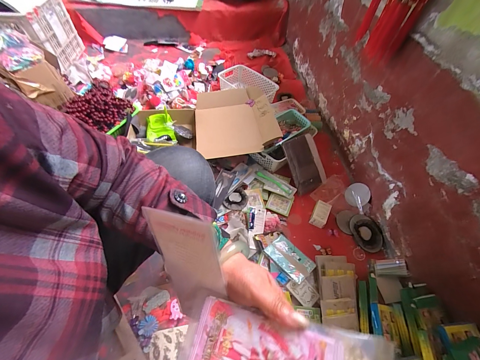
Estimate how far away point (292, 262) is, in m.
0.706
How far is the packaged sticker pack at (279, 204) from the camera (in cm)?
86.9
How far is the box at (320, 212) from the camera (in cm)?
82.9
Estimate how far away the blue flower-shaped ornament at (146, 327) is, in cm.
62.9
